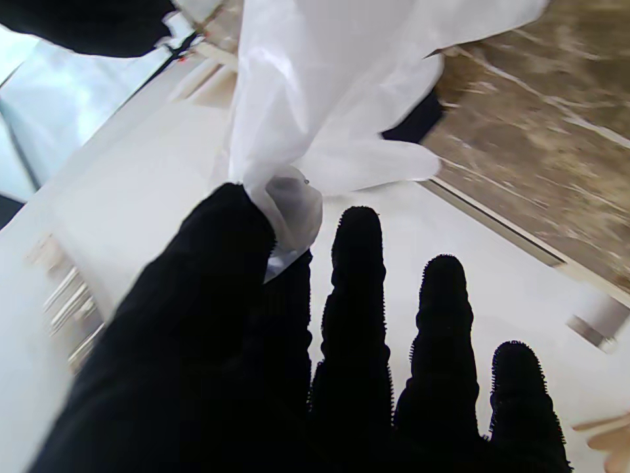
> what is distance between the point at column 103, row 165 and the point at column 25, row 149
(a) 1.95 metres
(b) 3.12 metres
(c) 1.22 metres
(c) 1.22 metres
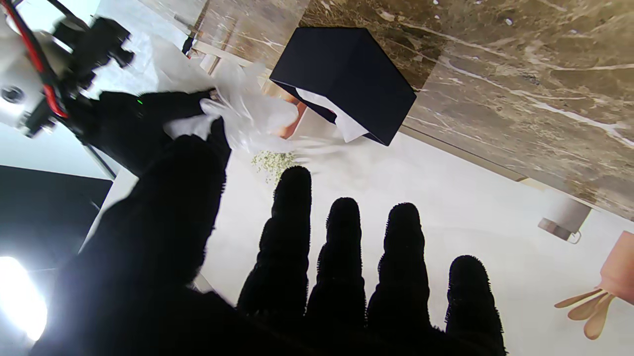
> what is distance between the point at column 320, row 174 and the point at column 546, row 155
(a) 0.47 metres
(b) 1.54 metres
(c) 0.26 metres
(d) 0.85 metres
(a) 0.47 metres
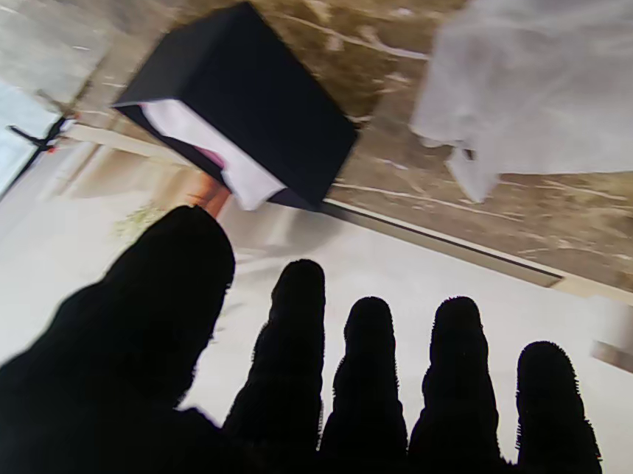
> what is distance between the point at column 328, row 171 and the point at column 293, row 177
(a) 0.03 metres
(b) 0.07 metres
(a) 0.03 metres
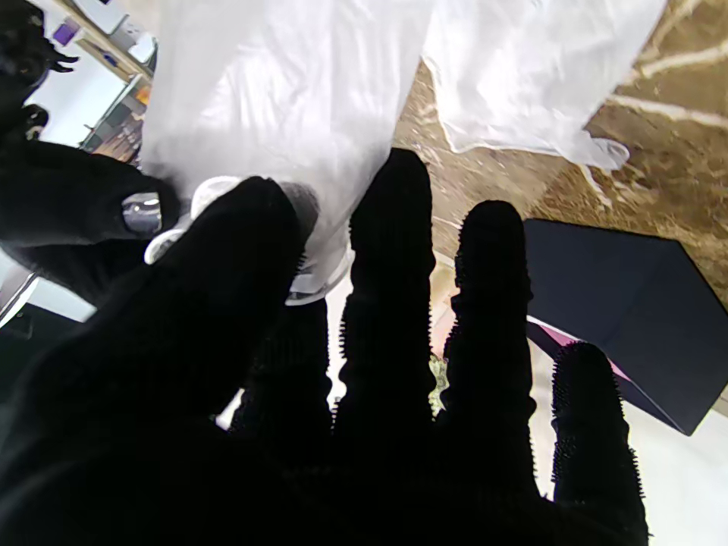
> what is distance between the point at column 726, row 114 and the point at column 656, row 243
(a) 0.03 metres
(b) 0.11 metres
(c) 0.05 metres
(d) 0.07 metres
(b) 0.11 metres
